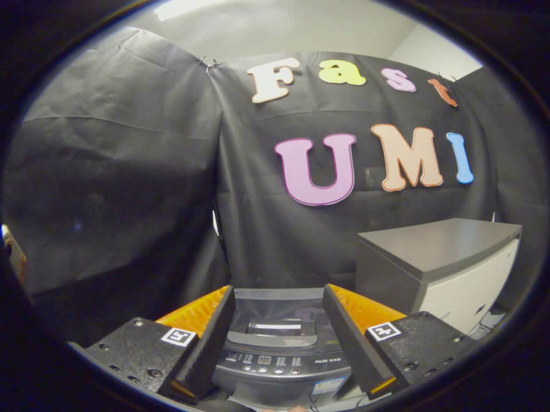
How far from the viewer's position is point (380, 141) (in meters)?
0.568

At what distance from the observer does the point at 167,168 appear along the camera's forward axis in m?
0.443

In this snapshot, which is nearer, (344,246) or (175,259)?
(175,259)

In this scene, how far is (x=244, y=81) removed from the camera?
2.136 feet

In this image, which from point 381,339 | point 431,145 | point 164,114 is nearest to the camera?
point 381,339

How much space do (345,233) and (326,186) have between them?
0.198 m

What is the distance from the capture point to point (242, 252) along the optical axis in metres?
0.659

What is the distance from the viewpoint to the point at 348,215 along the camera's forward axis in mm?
604

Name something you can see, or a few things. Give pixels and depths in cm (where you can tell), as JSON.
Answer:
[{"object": "curved control panel", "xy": [275, 360]}, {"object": "lid", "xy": [278, 320], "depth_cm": 41.0}, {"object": "grey-topped cabinet", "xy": [436, 252]}]

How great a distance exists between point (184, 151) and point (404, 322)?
61.8 cm

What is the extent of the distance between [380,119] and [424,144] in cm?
21.0

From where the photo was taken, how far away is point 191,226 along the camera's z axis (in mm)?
550

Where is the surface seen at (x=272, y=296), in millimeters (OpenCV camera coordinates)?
(-7, 297, 479)

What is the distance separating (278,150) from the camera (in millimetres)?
645

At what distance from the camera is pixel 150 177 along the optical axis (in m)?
0.389

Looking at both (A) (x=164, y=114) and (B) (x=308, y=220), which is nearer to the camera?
(A) (x=164, y=114)

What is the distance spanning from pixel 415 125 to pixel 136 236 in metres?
1.019

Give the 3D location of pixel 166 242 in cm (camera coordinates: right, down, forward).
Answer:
(-29.9, 11.3, 44.5)
